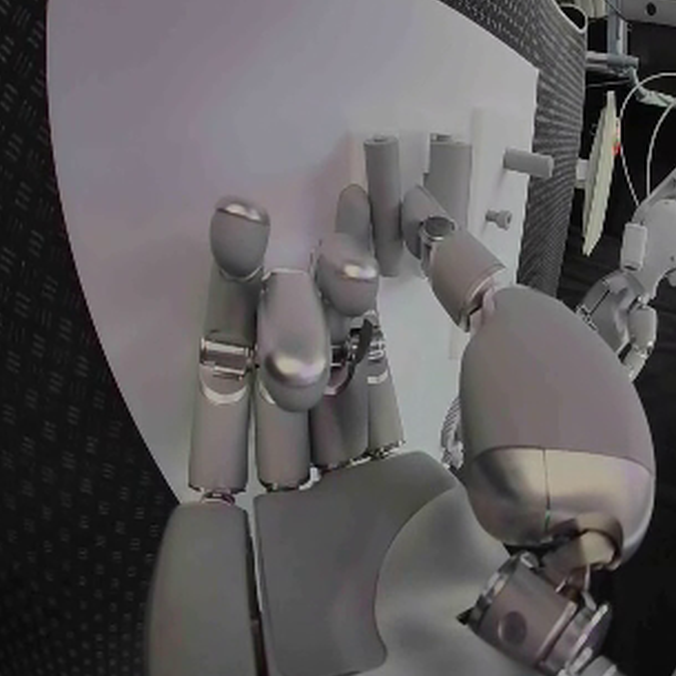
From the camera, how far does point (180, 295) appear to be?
0.332ft

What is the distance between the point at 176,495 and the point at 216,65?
14.0cm

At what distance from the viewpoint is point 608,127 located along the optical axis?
0.724 m

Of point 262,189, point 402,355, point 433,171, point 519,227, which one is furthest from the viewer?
point 519,227

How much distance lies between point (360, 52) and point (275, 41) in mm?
42

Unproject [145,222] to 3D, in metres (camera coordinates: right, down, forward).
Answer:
(-0.065, -0.027, 0.086)

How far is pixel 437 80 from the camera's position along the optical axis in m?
0.139

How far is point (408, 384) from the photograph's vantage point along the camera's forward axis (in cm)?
22.1

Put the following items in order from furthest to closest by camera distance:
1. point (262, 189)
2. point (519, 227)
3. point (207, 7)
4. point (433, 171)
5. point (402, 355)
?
point (519, 227) > point (402, 355) > point (433, 171) > point (262, 189) > point (207, 7)

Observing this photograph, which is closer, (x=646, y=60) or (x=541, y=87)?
(x=541, y=87)

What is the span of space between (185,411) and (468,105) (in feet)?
0.717

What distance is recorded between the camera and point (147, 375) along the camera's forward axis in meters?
0.102

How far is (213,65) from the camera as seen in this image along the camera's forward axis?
0.079 meters

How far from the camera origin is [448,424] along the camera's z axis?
29.1 cm

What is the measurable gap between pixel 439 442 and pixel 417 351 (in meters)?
0.131

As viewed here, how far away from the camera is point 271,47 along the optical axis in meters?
0.087

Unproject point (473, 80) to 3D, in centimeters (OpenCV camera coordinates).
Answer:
(8.9, -14.3, 15.7)

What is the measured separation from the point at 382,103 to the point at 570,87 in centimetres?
47.3

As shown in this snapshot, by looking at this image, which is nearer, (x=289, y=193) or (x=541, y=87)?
(x=289, y=193)

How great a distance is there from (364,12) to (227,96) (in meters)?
0.072

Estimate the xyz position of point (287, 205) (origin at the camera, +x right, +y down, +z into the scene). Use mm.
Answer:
(-22, -42, 115)

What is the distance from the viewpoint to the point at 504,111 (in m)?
0.187

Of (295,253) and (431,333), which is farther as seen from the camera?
(431,333)
